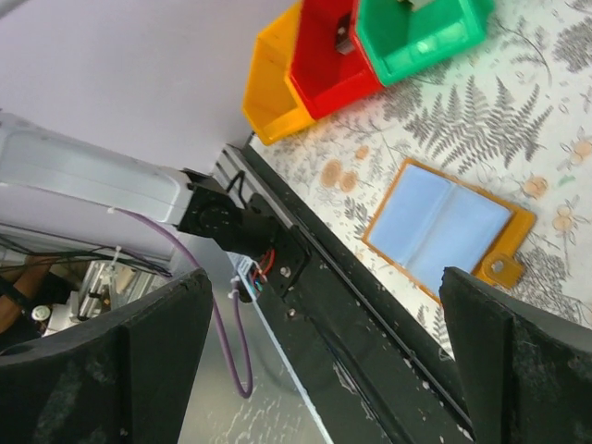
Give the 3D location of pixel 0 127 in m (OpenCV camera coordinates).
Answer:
(-0.264, -0.085, 0.378)

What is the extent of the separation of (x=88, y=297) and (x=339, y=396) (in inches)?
44.53

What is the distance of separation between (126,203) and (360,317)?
281 millimetres

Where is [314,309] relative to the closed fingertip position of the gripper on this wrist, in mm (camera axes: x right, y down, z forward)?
(12, 84, 326)

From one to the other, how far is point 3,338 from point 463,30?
1.515m

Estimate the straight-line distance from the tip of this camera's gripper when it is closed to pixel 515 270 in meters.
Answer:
0.204

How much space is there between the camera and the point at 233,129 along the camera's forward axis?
81.8 cm

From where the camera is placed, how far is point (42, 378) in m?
0.066

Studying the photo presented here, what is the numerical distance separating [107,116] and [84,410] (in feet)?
2.394

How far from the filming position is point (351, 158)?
0.503m

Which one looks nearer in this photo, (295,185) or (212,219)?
(212,219)

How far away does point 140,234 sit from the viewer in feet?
2.830

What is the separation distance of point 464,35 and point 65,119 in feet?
2.063

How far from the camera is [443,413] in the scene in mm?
316

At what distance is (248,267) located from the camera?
62.2 centimetres

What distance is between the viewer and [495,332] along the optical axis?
98 millimetres

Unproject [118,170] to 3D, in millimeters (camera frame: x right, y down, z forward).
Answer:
(-186, -54, 437)

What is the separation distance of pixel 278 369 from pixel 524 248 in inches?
12.64

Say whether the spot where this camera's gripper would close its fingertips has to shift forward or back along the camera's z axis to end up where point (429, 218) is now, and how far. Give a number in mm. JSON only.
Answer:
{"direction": "forward", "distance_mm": 220}

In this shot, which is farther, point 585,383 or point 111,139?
point 111,139

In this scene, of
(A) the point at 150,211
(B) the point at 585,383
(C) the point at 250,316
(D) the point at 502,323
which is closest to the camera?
(B) the point at 585,383

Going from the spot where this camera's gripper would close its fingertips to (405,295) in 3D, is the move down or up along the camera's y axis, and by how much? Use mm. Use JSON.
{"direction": "down", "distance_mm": 51}

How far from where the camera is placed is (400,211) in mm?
401

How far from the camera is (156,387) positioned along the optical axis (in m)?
0.105

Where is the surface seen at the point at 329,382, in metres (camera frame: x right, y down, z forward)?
(0.036, 0.170, 0.420)

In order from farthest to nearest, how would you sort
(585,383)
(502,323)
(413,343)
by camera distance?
(413,343) → (502,323) → (585,383)
